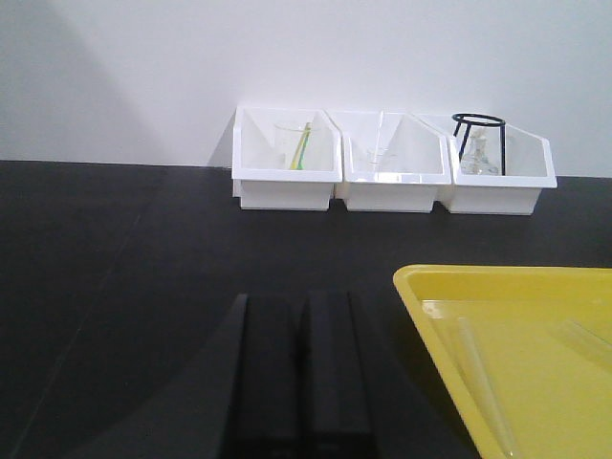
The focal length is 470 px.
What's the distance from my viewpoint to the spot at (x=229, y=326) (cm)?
9.9
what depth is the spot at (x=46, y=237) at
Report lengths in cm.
56.0
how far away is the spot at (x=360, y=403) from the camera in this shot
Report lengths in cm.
7.6
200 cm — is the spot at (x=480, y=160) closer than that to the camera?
Yes.
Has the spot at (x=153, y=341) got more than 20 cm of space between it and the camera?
Yes.
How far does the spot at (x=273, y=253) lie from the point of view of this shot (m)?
0.554
